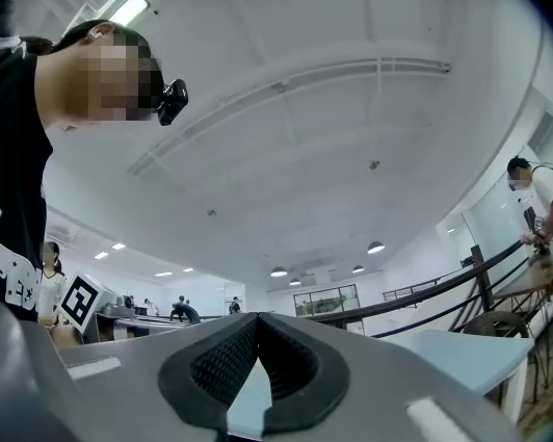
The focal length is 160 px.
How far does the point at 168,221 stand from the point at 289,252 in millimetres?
4740

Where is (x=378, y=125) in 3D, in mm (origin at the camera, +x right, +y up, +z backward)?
(1968, 1823, -2549)

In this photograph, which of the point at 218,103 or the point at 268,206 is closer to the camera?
the point at 218,103

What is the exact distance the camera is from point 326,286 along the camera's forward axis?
7.21 meters

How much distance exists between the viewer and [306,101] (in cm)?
213.2

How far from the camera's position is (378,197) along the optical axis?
4341 mm

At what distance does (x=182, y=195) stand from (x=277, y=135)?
238.8 centimetres

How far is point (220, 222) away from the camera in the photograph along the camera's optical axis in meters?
4.31

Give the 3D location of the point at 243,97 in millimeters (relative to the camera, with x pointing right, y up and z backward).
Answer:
(-386, 1637, -1768)

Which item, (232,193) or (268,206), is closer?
(232,193)

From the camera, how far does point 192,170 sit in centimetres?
274.9

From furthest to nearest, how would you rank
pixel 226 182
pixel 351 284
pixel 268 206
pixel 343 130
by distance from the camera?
pixel 351 284 > pixel 268 206 > pixel 226 182 > pixel 343 130

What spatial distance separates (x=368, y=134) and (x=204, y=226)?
170.34 inches

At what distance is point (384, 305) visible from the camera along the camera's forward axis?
3.236 ft

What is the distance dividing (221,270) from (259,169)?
11.227 feet

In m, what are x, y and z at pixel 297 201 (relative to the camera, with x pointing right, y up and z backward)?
(0.560, 0.518, -4.128)

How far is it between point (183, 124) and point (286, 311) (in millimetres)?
7827

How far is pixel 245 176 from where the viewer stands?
3196mm

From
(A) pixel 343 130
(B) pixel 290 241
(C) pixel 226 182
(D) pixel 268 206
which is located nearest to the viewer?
(A) pixel 343 130

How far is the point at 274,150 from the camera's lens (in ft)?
9.25

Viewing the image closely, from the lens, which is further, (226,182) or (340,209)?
(340,209)

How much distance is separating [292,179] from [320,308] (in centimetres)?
620.8

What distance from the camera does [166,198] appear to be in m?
2.91
